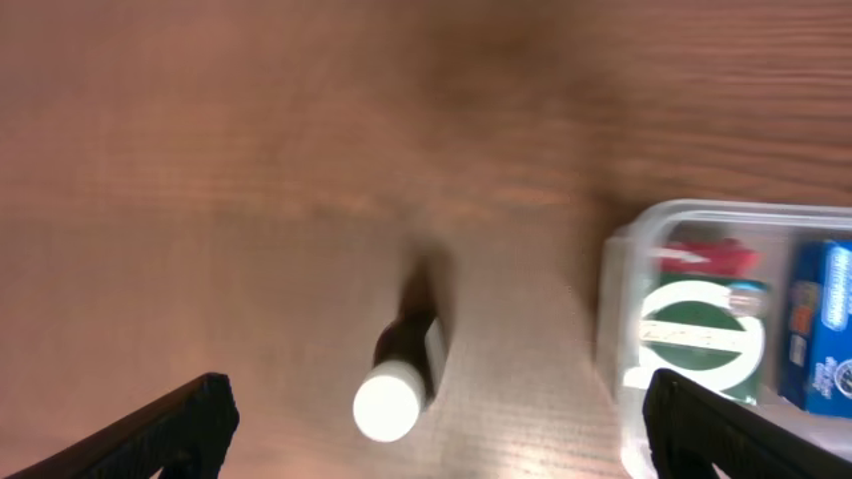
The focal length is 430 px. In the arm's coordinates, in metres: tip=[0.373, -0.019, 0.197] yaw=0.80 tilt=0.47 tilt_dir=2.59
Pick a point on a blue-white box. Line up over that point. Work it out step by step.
Blue-white box: pixel (818, 345)
Spot straight below the gripper: (459, 289)
Gap right in the picture ~ 0.208 m
Gap up in the picture ~ -0.023 m
Picture right, in the arm's axes = (cos(yaw), sin(yaw)) = (cos(0.80), sin(0.80)) = (0.697, 0.717)
Picture up, in the arm's axes = (-sin(yaw), cos(yaw)) = (-0.717, 0.697)
Move = gap right * picture right + gap up * picture up = 0.208 * (0.697, 0.717) + (-0.023) * (-0.717, 0.697) = (0.161, 0.133) m
New position = tip + move = (0.373, -0.019) + (0.161, 0.133) = (0.534, 0.114) m
Distance to move = sqrt(0.161**2 + 0.133**2) = 0.209 m
Lined up before moving (within 0.02 m)? 0.209 >= 0.02, so no
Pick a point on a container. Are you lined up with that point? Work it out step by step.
Container: pixel (770, 226)
Spot straight below the gripper: (459, 289)
Gap right in the picture ~ 0.200 m
Gap up in the picture ~ 0.047 m
Picture right, in the arm's axes = (cos(yaw), sin(yaw)) = (cos(0.80), sin(0.80)) = (0.697, 0.717)
Picture up, in the arm's axes = (-sin(yaw), cos(yaw)) = (-0.717, 0.697)
Move = gap right * picture right + gap up * picture up = 0.200 * (0.697, 0.717) + 0.047 * (-0.717, 0.697) = (0.106, 0.176) m
New position = tip + move = (0.373, -0.019) + (0.106, 0.176) = (0.479, 0.157) m
Distance to move = sqrt(0.106**2 + 0.176**2) = 0.205 m
Lined up (within 0.02 m)? 0.205 >= 0.02, so no
